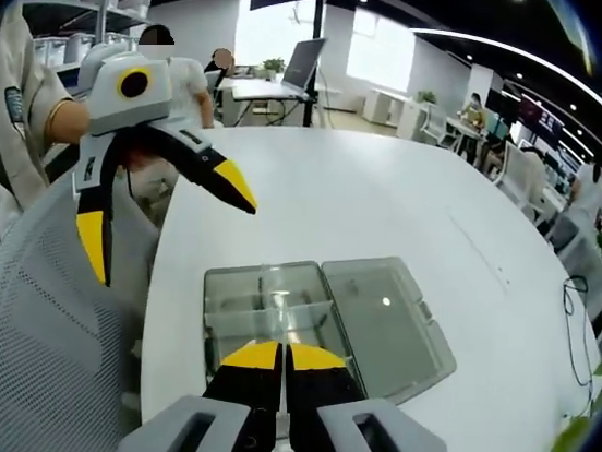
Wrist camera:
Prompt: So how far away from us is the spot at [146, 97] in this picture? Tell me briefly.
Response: Approximately 0.13 metres.

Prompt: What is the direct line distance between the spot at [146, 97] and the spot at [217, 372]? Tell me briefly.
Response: I get 0.19 metres.

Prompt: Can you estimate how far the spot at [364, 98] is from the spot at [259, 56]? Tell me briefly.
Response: About 2.30 metres.

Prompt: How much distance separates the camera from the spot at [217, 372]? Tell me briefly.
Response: 0.07 metres.

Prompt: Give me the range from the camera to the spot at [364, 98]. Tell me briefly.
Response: Close to 4.24 metres.

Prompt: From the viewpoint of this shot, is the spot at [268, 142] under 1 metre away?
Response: yep

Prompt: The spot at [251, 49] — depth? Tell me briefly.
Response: Estimated at 3.31 metres.

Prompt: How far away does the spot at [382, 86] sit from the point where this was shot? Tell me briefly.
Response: 4.08 metres or so.

